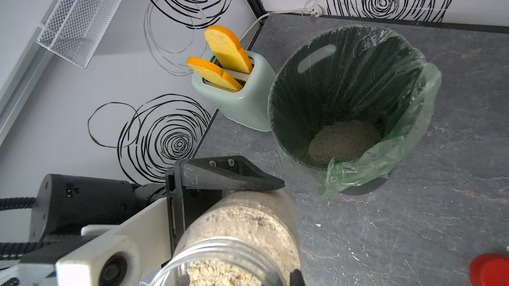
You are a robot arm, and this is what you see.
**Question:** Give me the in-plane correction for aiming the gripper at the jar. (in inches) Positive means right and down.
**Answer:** (-0.8, -0.4)

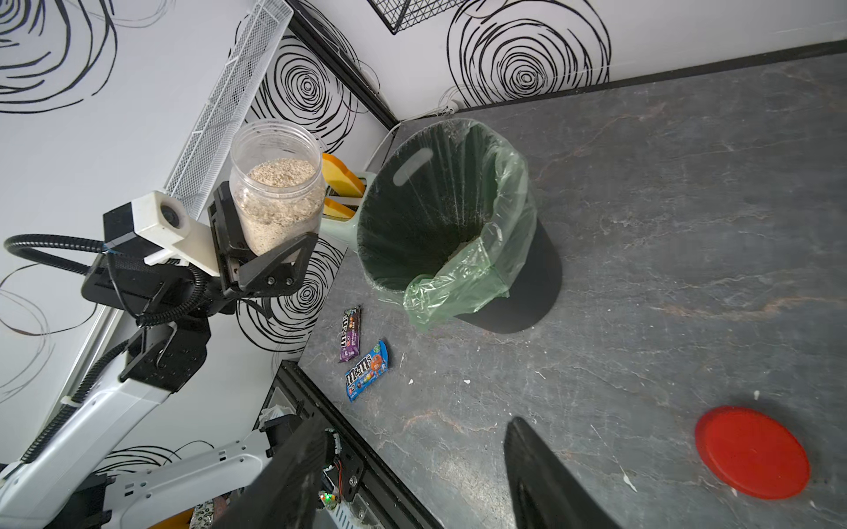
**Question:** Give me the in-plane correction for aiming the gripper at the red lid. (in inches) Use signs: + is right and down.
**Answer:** (11.8, 6.8)

